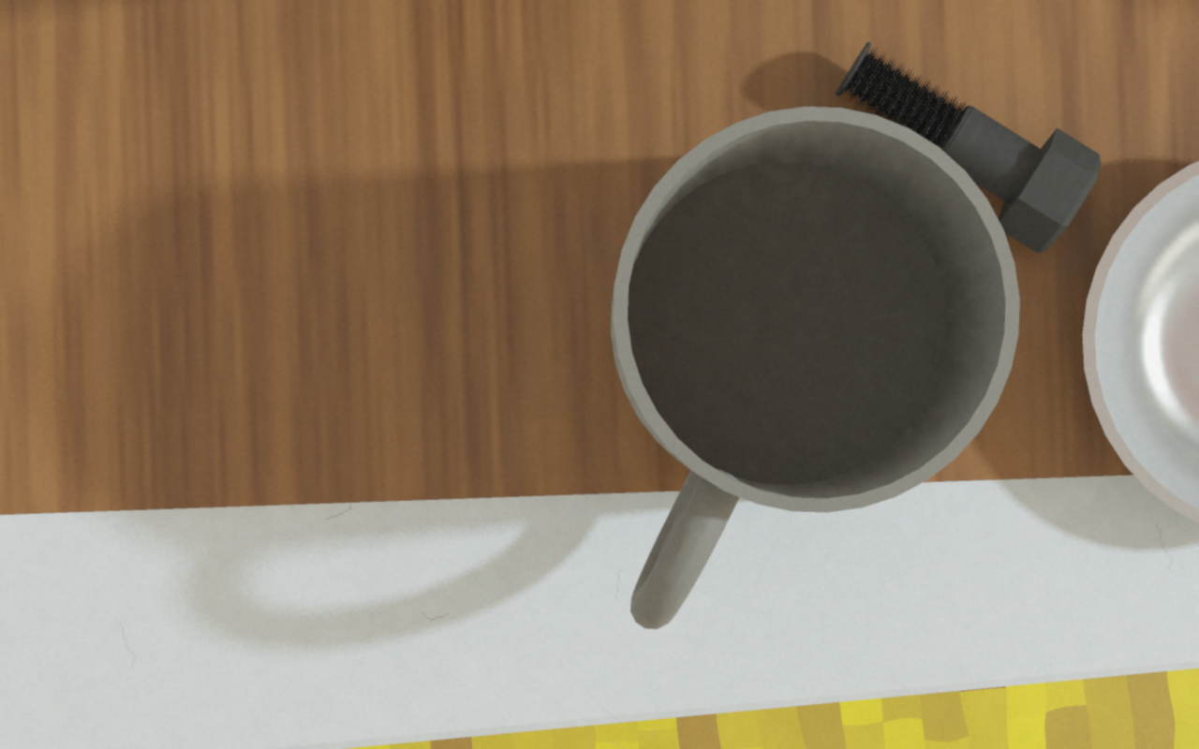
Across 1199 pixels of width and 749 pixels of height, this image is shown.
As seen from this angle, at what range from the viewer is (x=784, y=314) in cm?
67.7

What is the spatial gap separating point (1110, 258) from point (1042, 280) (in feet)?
0.09

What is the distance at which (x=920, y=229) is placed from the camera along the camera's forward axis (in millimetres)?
671

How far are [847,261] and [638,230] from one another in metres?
0.11

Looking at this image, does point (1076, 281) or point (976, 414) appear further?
point (1076, 281)

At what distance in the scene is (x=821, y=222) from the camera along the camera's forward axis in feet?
2.22

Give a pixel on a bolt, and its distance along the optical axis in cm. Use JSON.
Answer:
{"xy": [984, 150], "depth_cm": 66.1}

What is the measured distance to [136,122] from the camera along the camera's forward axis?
68.1cm

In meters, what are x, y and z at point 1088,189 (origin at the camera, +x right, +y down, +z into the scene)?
(0.118, -0.045, 0.657)

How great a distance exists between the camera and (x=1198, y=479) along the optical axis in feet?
2.19

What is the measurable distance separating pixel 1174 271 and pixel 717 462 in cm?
12.3

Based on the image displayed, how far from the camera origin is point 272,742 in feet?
2.23

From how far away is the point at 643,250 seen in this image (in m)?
0.68

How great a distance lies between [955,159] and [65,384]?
0.747 ft

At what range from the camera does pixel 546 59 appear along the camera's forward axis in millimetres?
681

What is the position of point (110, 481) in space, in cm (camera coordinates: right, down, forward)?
(-12.2, 2.7, 68.0)

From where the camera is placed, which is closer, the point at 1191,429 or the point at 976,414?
the point at 976,414
